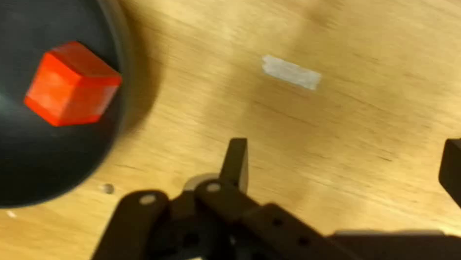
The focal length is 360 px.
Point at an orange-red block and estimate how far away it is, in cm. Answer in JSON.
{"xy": [76, 82], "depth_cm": 21.0}
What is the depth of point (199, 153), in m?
0.271
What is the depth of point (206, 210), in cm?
10.6
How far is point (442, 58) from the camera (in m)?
0.243
